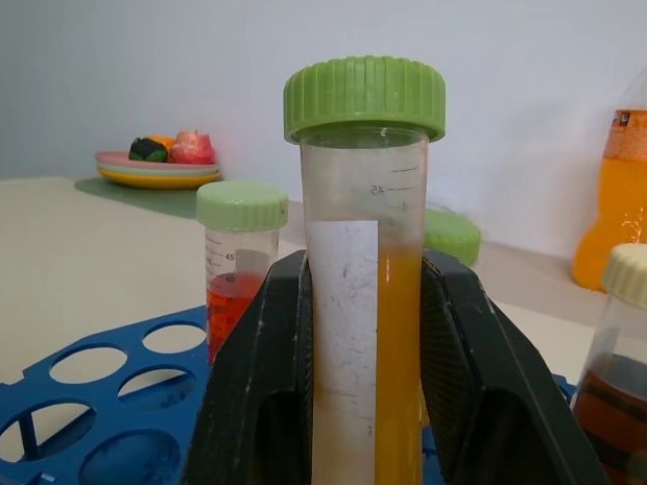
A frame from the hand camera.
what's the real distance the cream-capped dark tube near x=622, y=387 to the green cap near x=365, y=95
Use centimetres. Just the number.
12.1
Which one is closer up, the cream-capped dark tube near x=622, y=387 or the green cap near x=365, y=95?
green cap
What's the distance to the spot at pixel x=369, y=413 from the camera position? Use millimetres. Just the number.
81
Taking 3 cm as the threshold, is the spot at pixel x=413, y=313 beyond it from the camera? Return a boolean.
true
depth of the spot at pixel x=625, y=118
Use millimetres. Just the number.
374
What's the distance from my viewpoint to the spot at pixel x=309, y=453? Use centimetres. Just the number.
6.3
